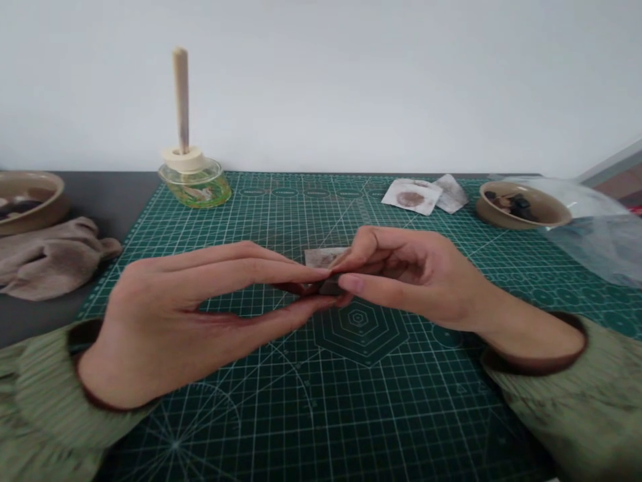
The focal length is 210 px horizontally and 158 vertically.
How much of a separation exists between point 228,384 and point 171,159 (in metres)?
0.28

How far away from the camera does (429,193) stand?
1.056ft

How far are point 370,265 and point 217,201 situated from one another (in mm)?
227

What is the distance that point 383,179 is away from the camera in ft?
1.20

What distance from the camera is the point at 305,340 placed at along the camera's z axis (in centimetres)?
18.1

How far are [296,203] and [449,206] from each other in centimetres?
22.9

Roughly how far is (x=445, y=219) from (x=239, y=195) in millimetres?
302

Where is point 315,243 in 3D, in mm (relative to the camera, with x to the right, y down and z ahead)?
(-7, 4, 256)

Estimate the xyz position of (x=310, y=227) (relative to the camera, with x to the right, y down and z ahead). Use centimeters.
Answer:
(-1.3, -2.3, 27.2)

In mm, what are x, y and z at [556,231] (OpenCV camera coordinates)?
(349, -18, 322)

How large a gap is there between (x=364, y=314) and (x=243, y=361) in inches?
4.59

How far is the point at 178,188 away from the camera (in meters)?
0.23

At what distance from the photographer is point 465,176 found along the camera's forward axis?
0.40m

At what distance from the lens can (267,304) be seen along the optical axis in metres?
0.15

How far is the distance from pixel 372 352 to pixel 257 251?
156 millimetres

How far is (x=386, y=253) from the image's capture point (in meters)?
0.16

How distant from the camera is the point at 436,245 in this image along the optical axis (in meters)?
0.14

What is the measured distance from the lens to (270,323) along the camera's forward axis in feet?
0.38
